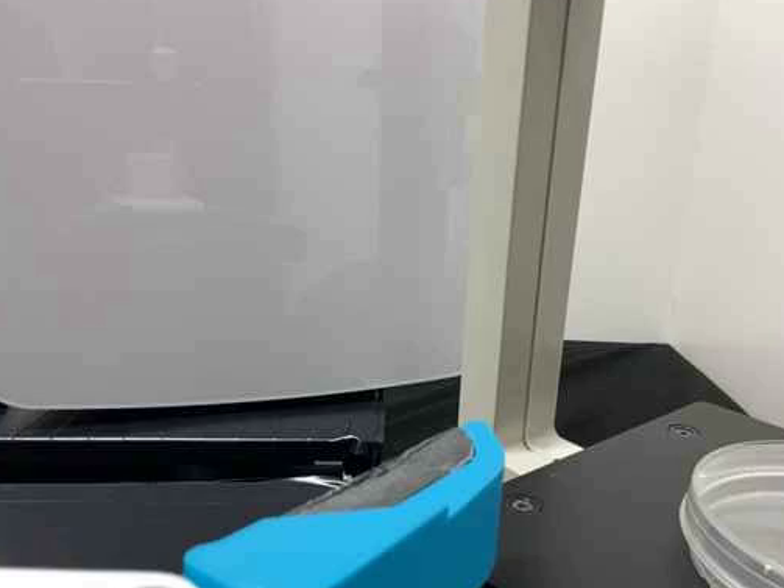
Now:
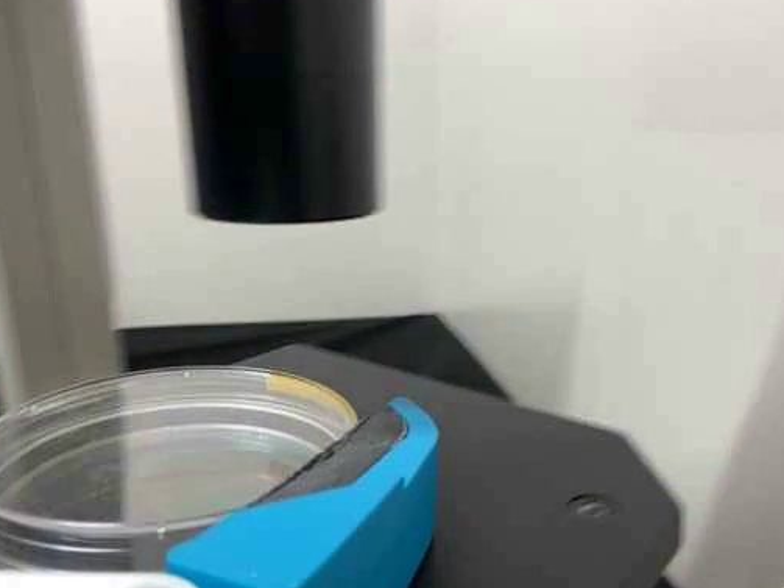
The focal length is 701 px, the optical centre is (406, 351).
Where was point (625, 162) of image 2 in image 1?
out of view
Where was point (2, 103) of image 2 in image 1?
[532, 202]
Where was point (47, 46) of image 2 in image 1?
[570, 153]
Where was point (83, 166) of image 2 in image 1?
[567, 254]
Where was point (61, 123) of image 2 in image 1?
[563, 219]
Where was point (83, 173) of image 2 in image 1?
[566, 261]
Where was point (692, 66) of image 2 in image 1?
out of view
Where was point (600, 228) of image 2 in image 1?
out of view
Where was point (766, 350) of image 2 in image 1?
out of view
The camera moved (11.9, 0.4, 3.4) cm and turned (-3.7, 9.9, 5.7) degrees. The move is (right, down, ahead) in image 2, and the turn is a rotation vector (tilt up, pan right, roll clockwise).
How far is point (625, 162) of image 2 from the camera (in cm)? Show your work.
Same point in image 1: out of view, so can't triangulate
Estimated depth ≈ 46.8 cm
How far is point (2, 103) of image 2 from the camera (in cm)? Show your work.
Same point in image 1: (532, 202)
Lens distortion: small
With the camera's turn undone = (532, 202) rotated by (3.7, -9.9, -5.7) degrees = (393, 151)
Shift in x = 393 - 2 = 391 px
Pixels from centre = 393 - 406 = -13 px
Depth = (focal length × move right - pixels from centre × move ahead) / shift = (701 × 11.9 - (-13) × 3.4) / 391 = (8341.9 - (-44.2)) / 391 = 8386.1 / 391 = 21.4 cm
